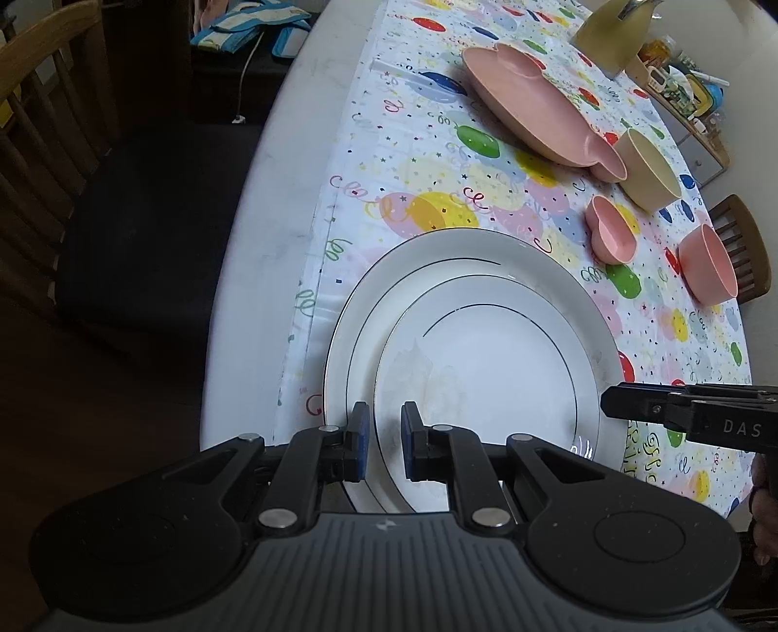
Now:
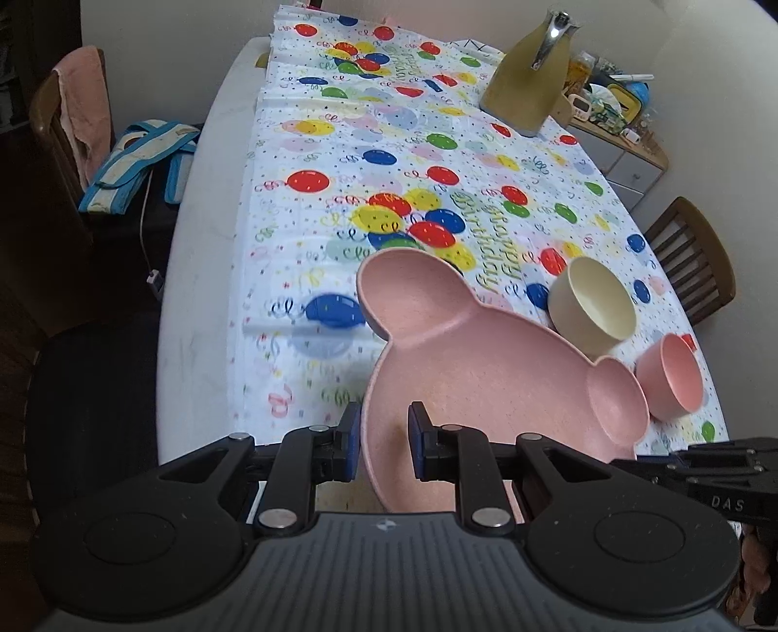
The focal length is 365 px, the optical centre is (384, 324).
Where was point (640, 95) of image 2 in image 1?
[714, 95]
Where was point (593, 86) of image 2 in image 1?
[672, 68]
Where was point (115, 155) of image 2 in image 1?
[232, 13]
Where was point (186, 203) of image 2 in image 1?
[331, 7]
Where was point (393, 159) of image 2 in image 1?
[492, 39]
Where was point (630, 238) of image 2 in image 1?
[682, 176]
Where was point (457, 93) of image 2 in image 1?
[551, 28]
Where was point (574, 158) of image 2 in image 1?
[643, 107]
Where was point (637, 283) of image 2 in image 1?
[685, 204]
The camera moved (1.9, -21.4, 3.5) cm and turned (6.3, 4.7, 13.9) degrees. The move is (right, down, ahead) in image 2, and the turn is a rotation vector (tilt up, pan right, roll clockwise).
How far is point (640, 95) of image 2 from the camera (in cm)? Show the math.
Match in image 1: (714, 95)
Lens distortion: too large to triangulate
Depth by eye ≈ 87.2 cm
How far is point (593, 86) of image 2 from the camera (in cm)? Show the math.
Match in image 1: (672, 68)
Lens distortion: too large to triangulate
Depth by eye ≈ 76.7 cm
